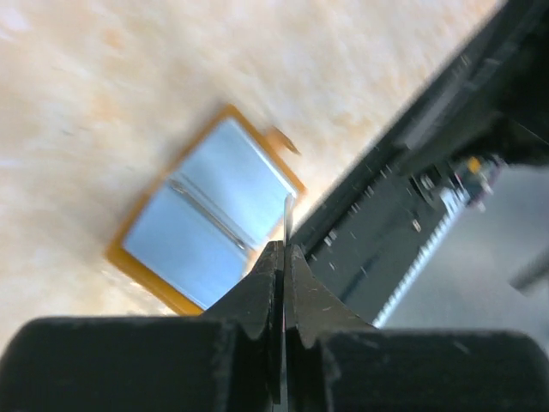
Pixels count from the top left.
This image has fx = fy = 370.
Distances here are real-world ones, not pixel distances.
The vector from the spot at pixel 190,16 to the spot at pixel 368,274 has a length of 29.4 centimetres.
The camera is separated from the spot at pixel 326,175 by 36.0 centimetres.
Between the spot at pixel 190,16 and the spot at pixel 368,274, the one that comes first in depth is the spot at pixel 190,16.
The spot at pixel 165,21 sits 27.3 centimetres from the camera.
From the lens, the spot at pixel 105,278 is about 26.3 centimetres away.
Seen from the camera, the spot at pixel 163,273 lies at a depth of 24.3 centimetres.
